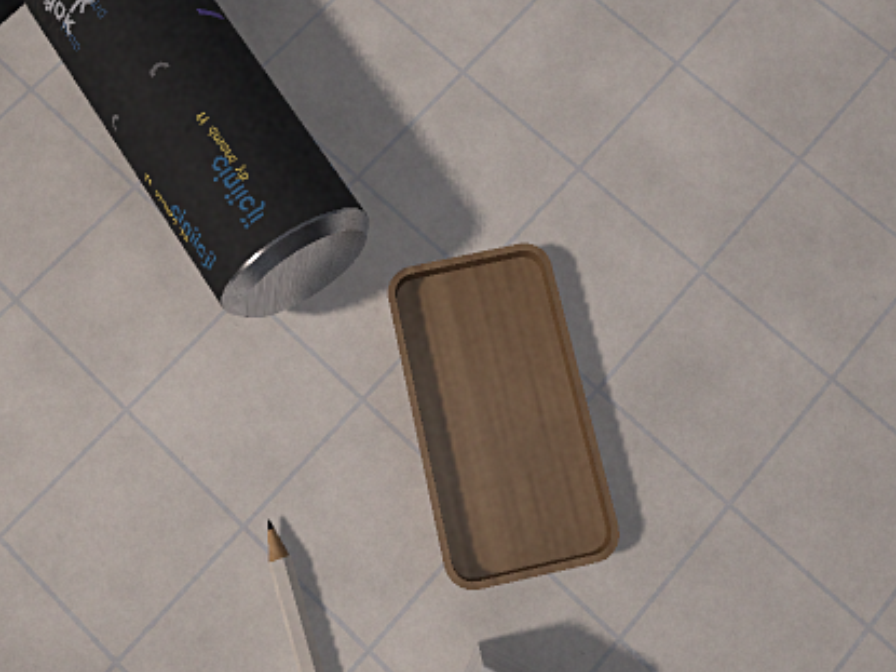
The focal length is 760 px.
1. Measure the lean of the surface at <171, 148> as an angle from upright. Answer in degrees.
64
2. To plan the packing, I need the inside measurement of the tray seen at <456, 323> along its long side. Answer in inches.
4.0
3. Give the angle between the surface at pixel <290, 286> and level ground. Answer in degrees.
90
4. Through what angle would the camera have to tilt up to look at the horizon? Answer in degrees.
79
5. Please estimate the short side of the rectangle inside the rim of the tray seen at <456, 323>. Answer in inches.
2.0
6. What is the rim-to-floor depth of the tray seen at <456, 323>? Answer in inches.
0.3
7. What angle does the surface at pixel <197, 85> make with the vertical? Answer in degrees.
79
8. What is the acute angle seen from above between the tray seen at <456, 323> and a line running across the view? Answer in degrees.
78
